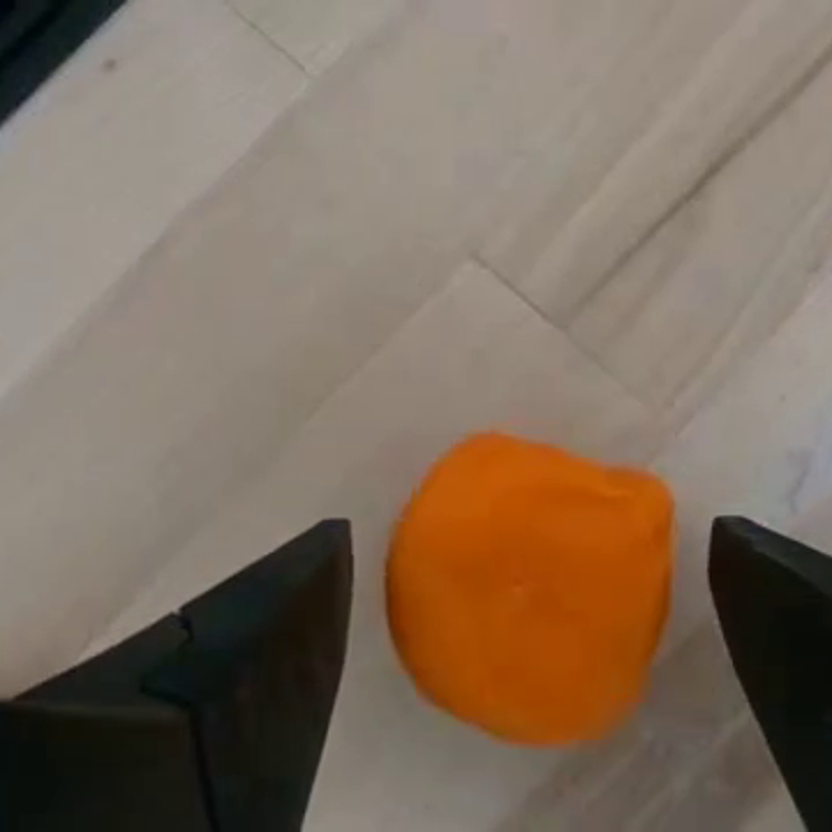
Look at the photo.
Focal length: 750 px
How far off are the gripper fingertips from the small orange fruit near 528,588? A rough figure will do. roughly 2 cm
